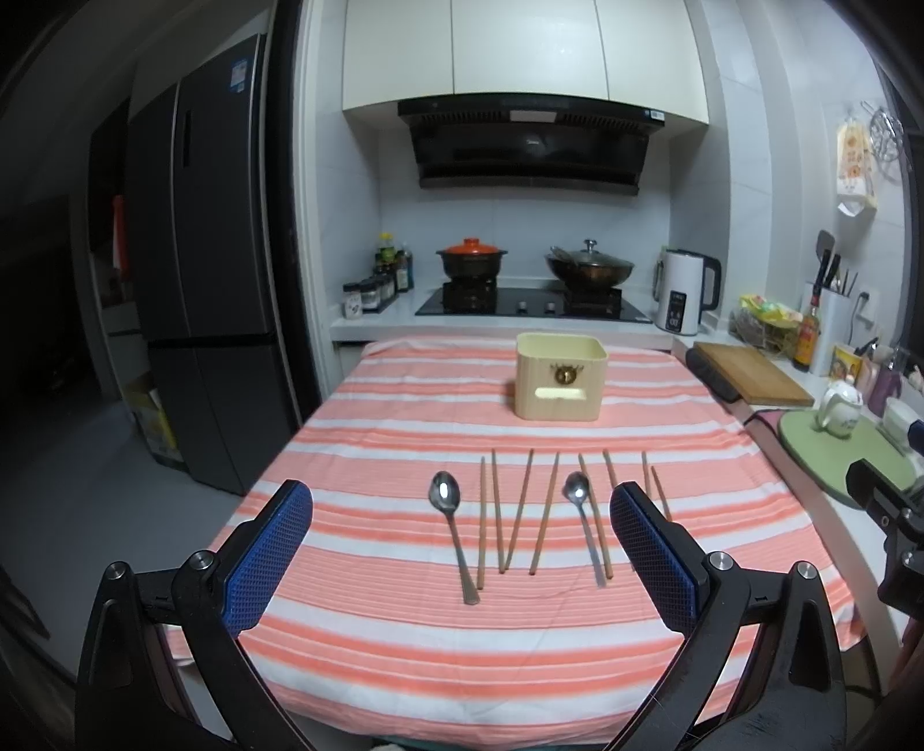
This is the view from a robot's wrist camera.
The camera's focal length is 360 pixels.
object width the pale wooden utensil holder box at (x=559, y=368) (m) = 0.16
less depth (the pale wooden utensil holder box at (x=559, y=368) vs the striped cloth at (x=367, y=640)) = striped cloth
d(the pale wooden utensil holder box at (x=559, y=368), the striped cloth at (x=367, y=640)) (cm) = 49
